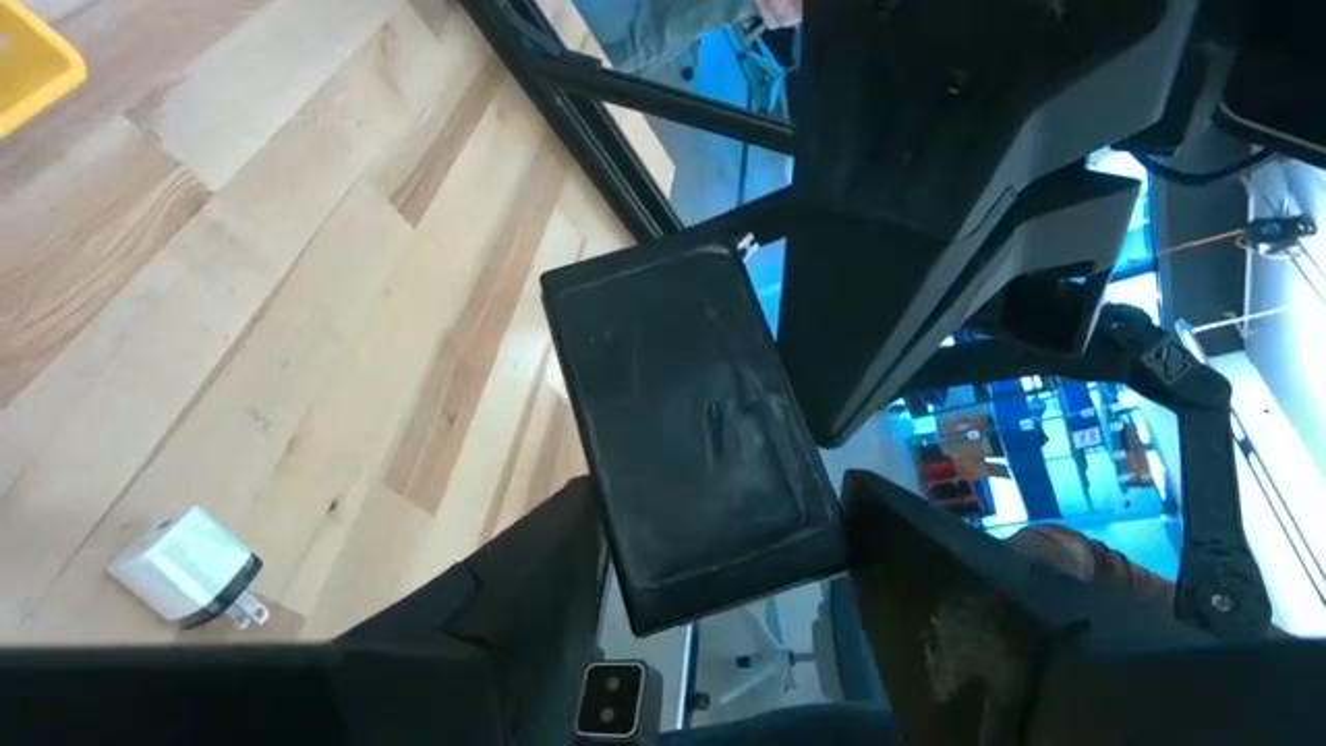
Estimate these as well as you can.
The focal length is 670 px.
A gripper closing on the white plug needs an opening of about 45 mm.
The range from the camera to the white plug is 233 mm.
